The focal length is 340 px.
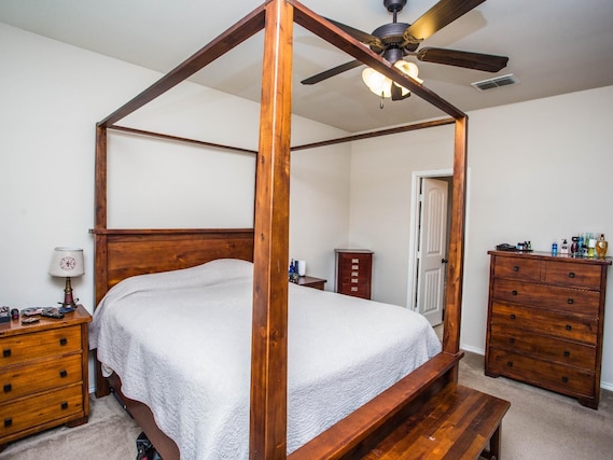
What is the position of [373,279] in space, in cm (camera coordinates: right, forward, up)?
(96, 482, -71)

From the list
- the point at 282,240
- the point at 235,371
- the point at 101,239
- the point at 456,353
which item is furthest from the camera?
the point at 101,239

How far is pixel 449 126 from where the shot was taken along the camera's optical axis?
3916 millimetres

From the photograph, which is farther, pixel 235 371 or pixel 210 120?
pixel 210 120

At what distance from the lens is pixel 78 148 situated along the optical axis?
8.71ft

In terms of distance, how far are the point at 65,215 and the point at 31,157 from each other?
1.48 ft

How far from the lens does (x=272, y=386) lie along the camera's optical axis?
102cm

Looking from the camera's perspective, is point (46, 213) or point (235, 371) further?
point (46, 213)

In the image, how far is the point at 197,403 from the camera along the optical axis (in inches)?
52.8

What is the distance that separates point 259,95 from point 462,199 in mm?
2368

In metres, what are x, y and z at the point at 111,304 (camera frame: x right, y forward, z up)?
(-1.36, 2.42, -0.52)

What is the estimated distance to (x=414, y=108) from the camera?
12.5 ft

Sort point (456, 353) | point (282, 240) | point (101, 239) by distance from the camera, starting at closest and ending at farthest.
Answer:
point (282, 240), point (456, 353), point (101, 239)

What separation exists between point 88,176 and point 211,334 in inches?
71.6

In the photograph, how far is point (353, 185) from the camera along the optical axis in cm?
504

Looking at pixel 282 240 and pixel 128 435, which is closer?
pixel 282 240

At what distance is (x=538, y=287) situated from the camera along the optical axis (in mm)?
2953

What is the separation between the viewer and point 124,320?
2156 millimetres

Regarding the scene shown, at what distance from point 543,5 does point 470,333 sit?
321cm

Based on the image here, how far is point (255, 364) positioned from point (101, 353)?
1.86 metres

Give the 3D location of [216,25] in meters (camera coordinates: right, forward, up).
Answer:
(-0.59, 2.25, 1.34)

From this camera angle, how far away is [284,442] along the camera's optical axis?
110cm

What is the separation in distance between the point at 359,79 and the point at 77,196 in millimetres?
2537
